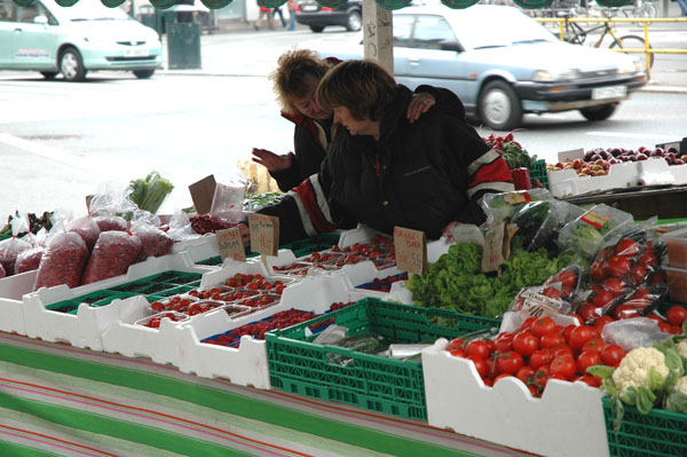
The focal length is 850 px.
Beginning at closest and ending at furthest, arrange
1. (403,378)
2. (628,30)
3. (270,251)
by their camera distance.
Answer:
1. (403,378)
2. (270,251)
3. (628,30)

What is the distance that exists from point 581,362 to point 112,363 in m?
1.75

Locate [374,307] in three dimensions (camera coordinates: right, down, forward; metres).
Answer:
(0.11, 0.27, 2.88)

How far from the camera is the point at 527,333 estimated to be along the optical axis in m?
2.23

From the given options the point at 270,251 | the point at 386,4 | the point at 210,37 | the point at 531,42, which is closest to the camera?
the point at 270,251

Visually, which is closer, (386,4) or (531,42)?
(386,4)

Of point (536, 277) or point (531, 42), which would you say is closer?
point (536, 277)

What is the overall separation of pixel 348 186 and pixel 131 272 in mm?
1026

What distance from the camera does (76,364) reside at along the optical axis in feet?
10.5

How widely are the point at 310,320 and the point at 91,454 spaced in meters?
1.17

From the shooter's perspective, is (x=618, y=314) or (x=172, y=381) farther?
(x=172, y=381)

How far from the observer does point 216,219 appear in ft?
14.1

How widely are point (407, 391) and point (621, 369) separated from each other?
0.59 metres

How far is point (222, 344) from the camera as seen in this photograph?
280 cm

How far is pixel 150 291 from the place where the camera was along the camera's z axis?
362cm

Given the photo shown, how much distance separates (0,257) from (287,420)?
213 centimetres

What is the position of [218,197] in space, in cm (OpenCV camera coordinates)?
(-64, -16, 434)

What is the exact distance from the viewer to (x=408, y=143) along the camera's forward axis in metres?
3.59

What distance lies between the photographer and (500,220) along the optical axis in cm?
303

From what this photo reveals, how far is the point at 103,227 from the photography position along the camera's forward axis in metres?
3.98

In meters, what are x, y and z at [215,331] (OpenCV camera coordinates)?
(-0.43, 0.35, 2.88)

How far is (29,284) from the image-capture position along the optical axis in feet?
12.4

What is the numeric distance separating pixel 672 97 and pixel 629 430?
43.5 feet
